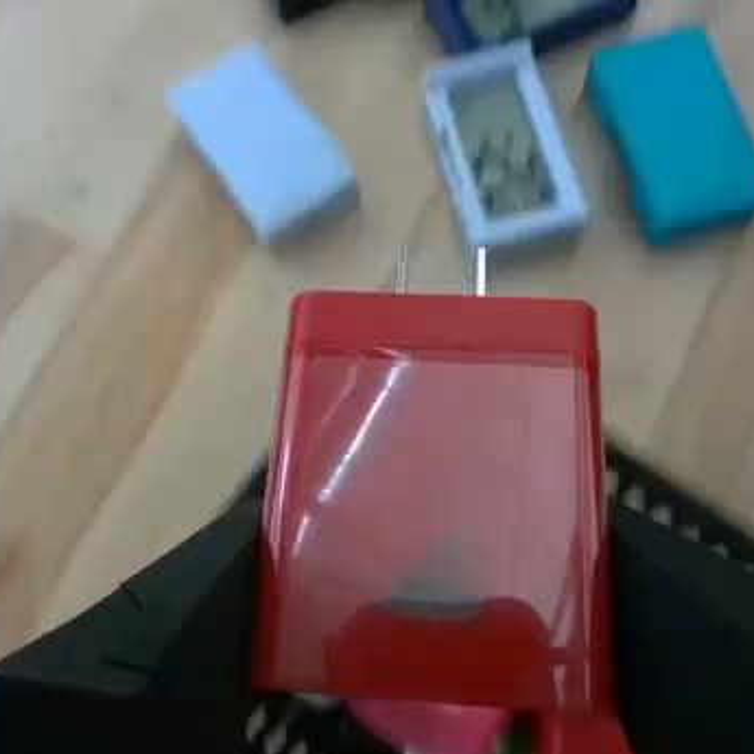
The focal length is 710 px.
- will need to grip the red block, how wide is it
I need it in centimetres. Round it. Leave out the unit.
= 4
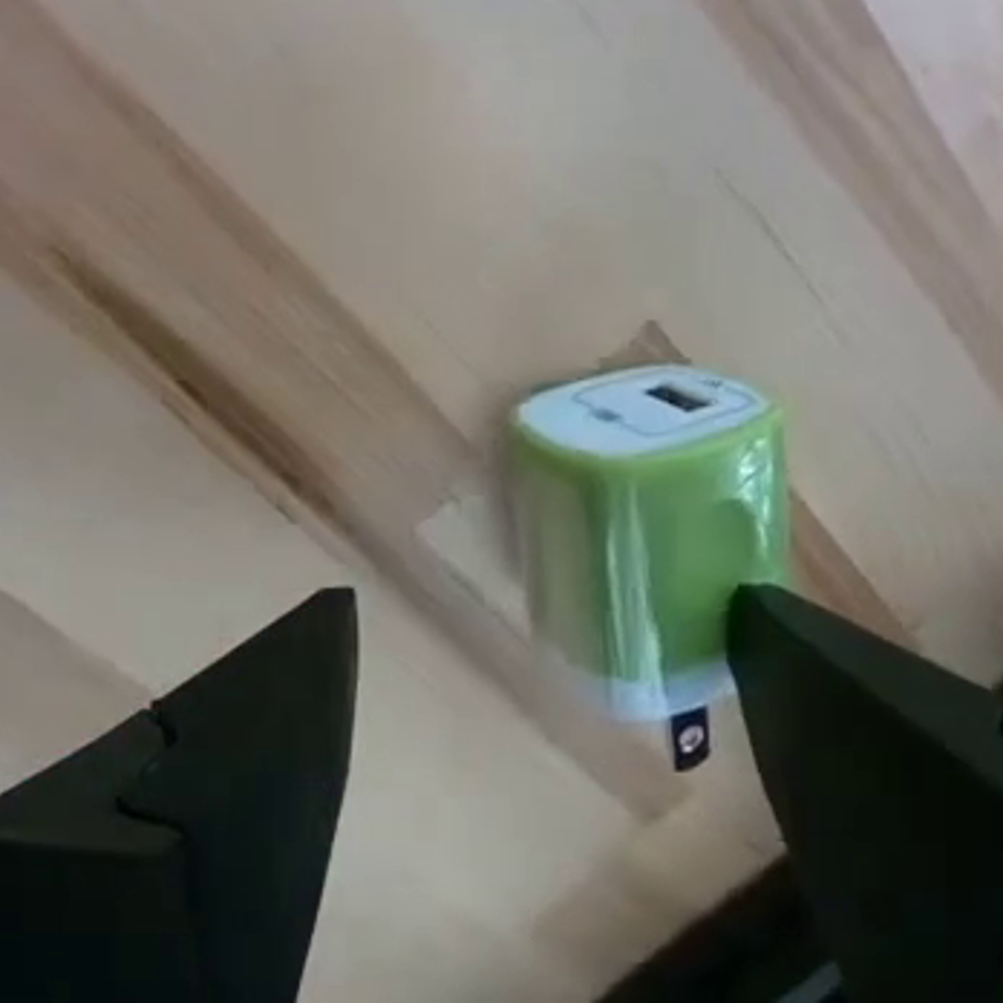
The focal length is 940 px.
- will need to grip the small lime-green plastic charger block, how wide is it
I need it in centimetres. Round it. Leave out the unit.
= 3
